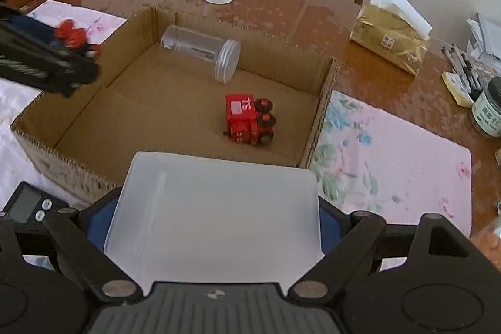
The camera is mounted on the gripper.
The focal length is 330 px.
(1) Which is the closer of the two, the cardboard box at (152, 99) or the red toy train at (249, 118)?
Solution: The red toy train, I think.
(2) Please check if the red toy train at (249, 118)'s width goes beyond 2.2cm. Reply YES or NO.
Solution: YES
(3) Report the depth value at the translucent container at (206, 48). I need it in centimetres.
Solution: Estimated at 37.3cm.
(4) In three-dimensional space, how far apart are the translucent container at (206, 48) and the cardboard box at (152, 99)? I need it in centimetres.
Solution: Somewhere around 8.5cm.
